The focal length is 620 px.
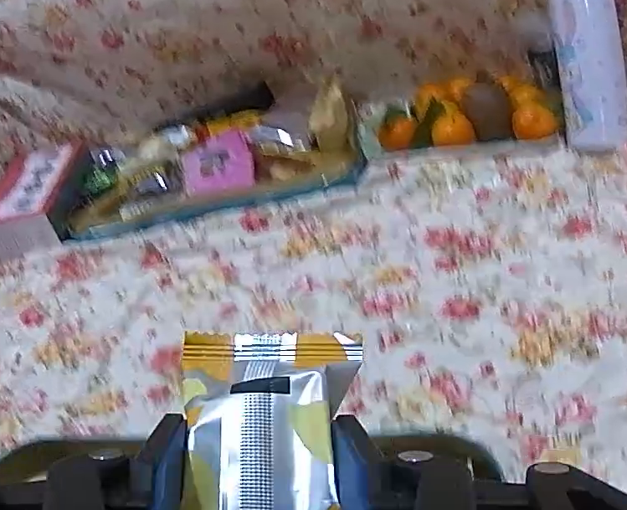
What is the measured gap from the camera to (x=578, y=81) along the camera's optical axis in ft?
1.685

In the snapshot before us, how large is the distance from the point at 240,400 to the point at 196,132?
1.831 ft

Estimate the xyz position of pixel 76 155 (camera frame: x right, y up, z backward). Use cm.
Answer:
(-26.4, 11.4, -66.2)

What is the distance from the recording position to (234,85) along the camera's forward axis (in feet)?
2.346

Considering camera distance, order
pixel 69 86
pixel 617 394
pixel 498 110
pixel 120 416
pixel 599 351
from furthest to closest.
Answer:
1. pixel 69 86
2. pixel 498 110
3. pixel 120 416
4. pixel 599 351
5. pixel 617 394

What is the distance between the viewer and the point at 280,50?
0.666 m

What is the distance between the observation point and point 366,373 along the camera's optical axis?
1.265 feet

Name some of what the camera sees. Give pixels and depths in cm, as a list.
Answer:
- silver-and-yellow packet (260,456): 12.9 cm

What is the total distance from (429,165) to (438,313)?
17.6cm

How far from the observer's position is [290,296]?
468 millimetres

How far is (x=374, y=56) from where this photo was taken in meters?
0.659

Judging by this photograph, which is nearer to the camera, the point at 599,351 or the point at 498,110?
the point at 599,351

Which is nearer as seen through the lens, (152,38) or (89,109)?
(152,38)

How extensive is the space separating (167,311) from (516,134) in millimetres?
354

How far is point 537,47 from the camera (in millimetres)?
575

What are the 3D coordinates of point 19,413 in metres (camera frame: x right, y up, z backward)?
(-0.221, -0.119, -0.425)

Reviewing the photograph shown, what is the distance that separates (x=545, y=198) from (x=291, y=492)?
425 millimetres

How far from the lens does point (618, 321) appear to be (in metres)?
0.358
